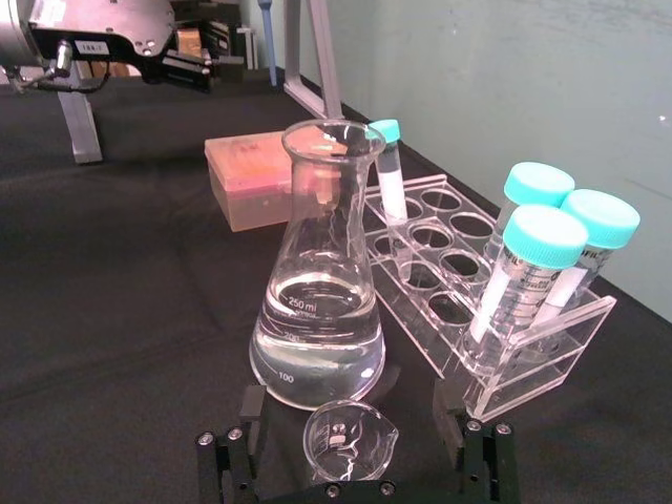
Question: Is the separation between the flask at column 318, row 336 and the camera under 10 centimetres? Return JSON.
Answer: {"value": false}

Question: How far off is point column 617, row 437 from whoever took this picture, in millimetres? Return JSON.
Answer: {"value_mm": 238}

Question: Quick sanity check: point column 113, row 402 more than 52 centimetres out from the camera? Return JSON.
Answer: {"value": false}

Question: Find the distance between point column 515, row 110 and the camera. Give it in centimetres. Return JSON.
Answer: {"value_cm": 68.6}

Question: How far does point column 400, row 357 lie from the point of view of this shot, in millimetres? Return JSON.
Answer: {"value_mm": 273}

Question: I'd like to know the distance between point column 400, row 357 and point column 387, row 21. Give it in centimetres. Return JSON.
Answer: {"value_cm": 85.3}

